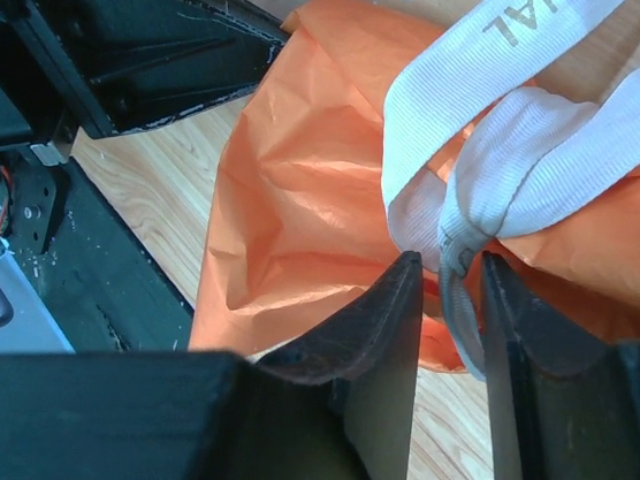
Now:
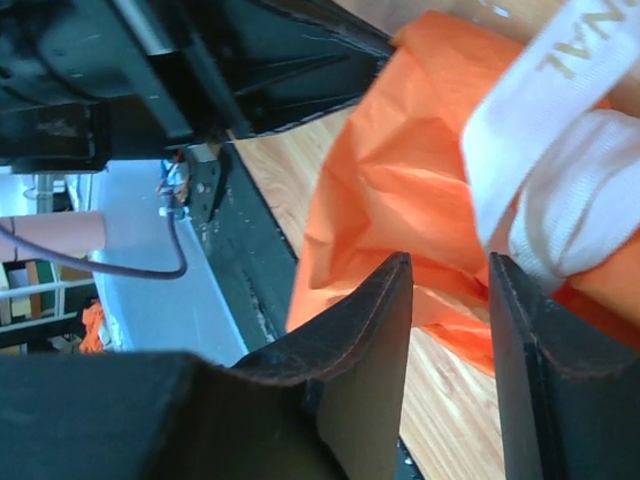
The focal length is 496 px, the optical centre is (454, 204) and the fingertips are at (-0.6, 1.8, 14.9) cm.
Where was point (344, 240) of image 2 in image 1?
[258, 248]
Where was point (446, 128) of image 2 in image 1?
[359, 116]
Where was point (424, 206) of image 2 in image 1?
[343, 201]
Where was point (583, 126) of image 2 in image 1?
[508, 107]
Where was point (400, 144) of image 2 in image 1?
[307, 137]
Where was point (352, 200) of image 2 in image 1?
[259, 203]
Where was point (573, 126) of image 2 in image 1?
[501, 105]
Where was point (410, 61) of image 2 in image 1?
[310, 45]
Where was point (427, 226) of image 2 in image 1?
[348, 222]
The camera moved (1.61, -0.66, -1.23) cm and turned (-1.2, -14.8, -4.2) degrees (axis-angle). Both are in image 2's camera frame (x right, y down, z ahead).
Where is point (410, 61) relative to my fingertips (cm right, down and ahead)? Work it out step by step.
Same point in image 1: (310, 45)
Lens distortion: small
Without the rotation = (310, 45) rotated by (1.2, 14.8, 4.2) degrees = (453, 34)
Disparity in x = 453 - 410 = 43 px
Pixels from centre = 453 - 454 = -1 px
Depth = (focal length * move right - pixels from centre * move ahead) / disparity = (496 * 1.61 - (-1) * (-1.23)) / 43 = (798.56 - 1.23) / 43 = 797.33 / 43 = 18.5 cm
Right of the camera = (x - centre x) * depth / focal length = (410 - 454) * 18.5 / 496 = -1.6 cm
Down from the camera = (y - centre y) * depth / focal length = (61 - 204) * 18.5 / 496 = -5.3 cm
From the fingertips = (right, down, depth) - fingertips = (-1.6, -5.3, 18.5) - (-0.6, 1.8, 14.9) = (-1.0, -7.1, 3.6) cm
If I closed now, would that point be between the fingertips? no
